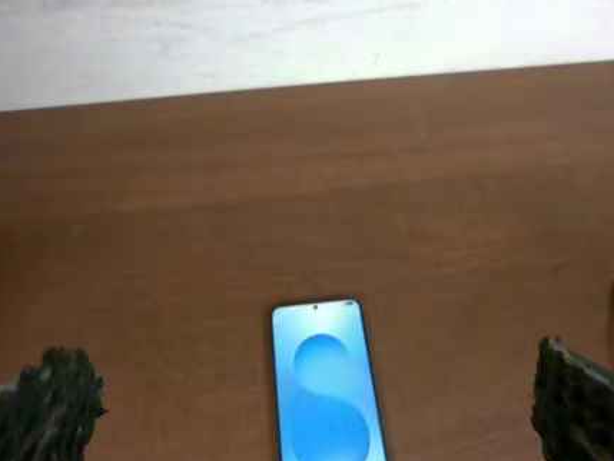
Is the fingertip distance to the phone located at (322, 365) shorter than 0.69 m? yes
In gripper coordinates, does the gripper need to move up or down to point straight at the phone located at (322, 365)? down
